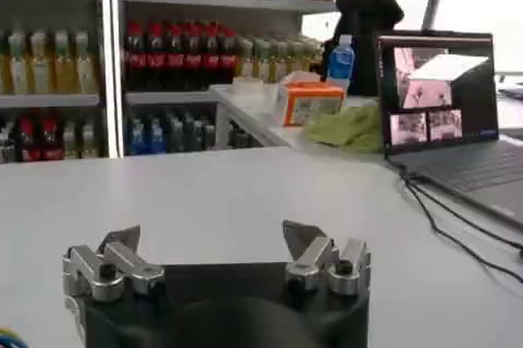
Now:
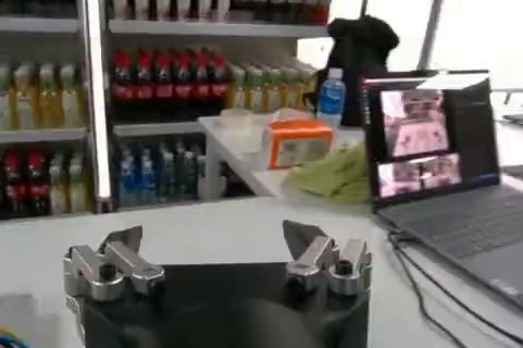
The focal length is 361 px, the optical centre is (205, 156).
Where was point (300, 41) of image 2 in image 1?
[305, 17]
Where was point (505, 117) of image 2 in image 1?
[501, 91]
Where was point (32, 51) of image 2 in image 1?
[46, 19]
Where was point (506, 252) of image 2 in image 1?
[504, 188]
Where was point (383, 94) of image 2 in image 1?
[395, 49]
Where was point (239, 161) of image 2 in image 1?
[254, 120]
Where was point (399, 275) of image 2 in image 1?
[412, 204]
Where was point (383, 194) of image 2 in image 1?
[393, 142]
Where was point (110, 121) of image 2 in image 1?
[123, 88]
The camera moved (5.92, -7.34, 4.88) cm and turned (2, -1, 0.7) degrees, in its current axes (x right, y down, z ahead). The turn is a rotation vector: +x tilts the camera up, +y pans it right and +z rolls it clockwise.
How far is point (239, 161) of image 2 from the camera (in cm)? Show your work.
Match in image 1: (254, 120)
Lens distortion: small
Without the rotation = (254, 120) rotated by (-2, 1, -0.7) degrees = (260, 132)
Parallax in y = 132 - 161 = -29 px
Pixels from centre = 132 - 156 = -24 px
Depth = (focal length * move down - pixels from centre * move ahead) / parallax = (361 * (-7.34) - (-24) * 4.88) / (-29) = (-2649.74 - (-117.12)) / (-29) = -2532.62 / (-29) = 87.3 cm
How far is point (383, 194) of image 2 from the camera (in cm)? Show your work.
Match in image 1: (393, 142)
Lens distortion: small
Without the rotation = (393, 142) rotated by (-2, 1, -0.7) degrees = (401, 152)
Parallax in y = 152 - 194 = -42 px
Pixels from centre = 152 - 156 = -4 px
Depth = (focal length * move down - pixels from centre * move ahead) / parallax = (361 * (-7.34) - (-4) * 4.88) / (-42) = (-2649.74 - (-19.52)) / (-42) = -2630.22 / (-42) = 62.6 cm
